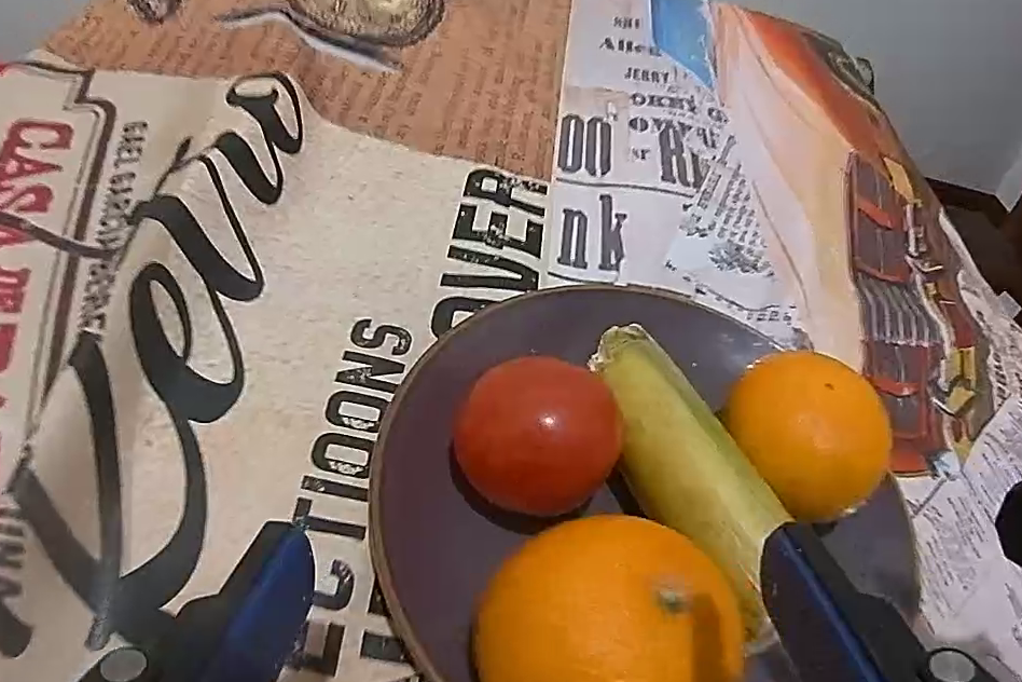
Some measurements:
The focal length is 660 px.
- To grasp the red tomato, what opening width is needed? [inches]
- 1.8 in.
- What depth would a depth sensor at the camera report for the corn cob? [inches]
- 7.5 in.
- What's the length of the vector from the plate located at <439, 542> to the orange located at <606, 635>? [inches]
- 2.6 in.
